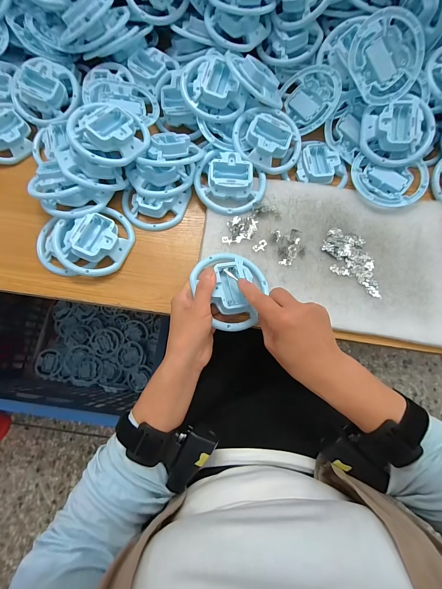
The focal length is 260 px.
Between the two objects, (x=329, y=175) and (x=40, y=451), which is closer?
(x=329, y=175)

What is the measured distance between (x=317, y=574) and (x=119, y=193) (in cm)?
45.5

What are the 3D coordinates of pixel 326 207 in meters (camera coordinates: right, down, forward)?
(0.153, -0.127, 0.382)

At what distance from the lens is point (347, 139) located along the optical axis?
405mm

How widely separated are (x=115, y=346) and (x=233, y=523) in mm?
850

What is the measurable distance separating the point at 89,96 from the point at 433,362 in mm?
1284

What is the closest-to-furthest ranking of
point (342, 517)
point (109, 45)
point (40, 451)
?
point (342, 517)
point (109, 45)
point (40, 451)

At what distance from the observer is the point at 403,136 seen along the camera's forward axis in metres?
0.37

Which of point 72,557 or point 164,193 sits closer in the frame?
point 72,557

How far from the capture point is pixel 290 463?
0.31 meters

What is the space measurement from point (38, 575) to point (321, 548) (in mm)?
222

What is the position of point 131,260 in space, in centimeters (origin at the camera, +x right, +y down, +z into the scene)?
(-12.8, -4.9, 37.6)

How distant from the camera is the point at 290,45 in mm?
409

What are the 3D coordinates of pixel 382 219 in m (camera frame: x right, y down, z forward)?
(0.231, -0.108, 0.376)

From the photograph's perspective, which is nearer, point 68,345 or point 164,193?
point 164,193

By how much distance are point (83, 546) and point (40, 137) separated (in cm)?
53.1

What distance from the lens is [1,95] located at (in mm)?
423

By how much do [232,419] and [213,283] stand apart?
193 mm

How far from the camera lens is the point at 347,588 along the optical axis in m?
0.15

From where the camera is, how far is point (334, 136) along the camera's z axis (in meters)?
0.40

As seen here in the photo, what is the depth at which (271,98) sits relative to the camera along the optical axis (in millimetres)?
384

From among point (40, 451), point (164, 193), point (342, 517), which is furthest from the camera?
point (40, 451)

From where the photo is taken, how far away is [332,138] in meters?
0.40
